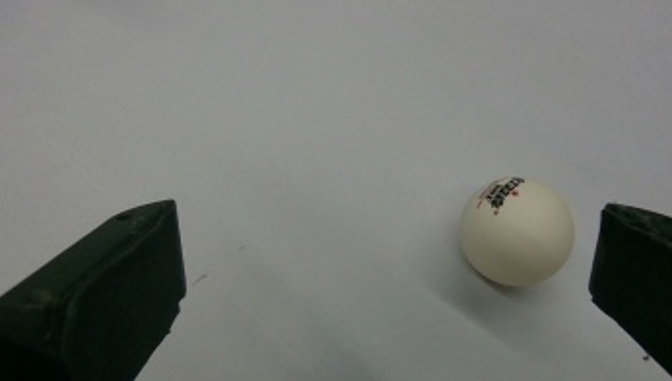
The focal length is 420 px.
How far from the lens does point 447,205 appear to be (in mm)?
185

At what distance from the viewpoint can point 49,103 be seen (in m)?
0.207

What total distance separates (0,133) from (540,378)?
24.7 cm

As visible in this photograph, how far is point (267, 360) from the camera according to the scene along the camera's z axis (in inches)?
5.73

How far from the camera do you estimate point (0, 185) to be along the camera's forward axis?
0.589ft

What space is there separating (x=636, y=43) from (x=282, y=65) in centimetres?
22.2

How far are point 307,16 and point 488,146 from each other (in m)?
0.136

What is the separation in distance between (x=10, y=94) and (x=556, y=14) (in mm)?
319

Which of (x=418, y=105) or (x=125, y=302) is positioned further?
(x=418, y=105)

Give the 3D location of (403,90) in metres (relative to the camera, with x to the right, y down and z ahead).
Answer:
(0.036, -0.054, 0.226)

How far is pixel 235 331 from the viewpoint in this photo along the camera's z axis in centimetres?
15.0

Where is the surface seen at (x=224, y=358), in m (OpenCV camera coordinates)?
(-0.038, 0.057, 0.145)

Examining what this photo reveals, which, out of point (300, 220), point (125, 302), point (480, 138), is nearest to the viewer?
point (125, 302)

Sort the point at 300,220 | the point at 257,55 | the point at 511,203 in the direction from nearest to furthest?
1. the point at 511,203
2. the point at 300,220
3. the point at 257,55

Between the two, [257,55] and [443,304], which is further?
[257,55]

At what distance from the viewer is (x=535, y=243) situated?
137 millimetres

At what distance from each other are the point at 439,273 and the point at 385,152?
0.064 metres

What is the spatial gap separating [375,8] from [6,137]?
209 mm

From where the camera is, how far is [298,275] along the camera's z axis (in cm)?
16.3

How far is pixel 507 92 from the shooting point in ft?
0.752

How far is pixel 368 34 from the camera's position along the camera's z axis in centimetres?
25.2

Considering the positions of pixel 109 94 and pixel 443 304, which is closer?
pixel 443 304

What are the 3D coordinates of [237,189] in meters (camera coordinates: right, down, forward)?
(-0.042, 0.000, 0.184)
